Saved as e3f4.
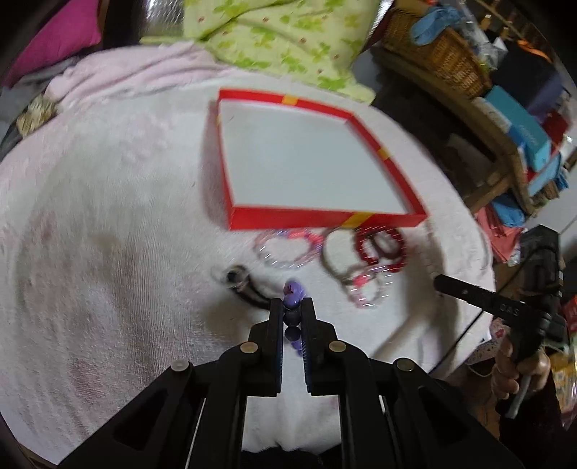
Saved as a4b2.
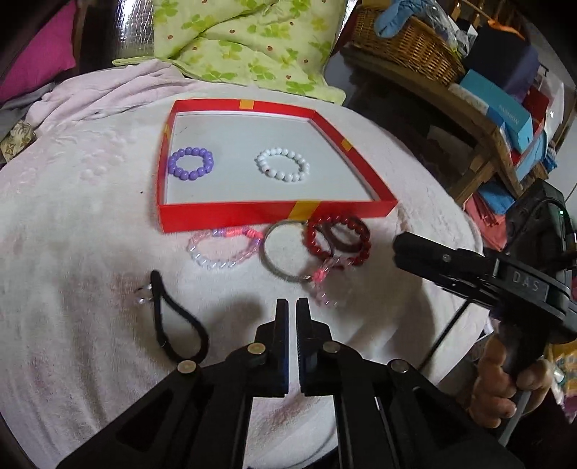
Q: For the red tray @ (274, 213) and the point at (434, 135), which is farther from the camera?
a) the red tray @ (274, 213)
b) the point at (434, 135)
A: b
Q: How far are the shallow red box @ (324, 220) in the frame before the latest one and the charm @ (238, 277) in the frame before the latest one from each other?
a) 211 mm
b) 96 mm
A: b
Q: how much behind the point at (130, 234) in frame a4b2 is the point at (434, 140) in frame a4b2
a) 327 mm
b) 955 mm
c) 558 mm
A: c
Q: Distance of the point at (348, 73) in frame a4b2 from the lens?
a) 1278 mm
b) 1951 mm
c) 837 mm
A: c
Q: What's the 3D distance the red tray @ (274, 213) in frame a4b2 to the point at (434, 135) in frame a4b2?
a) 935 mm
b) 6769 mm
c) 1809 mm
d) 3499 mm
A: a
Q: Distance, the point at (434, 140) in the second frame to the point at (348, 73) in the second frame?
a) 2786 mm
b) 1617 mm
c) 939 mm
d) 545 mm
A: d
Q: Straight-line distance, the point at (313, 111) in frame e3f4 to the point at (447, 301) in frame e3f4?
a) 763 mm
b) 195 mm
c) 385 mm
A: c
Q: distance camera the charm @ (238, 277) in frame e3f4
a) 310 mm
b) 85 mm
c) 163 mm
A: c
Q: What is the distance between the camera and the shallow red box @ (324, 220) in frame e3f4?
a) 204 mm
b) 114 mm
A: a
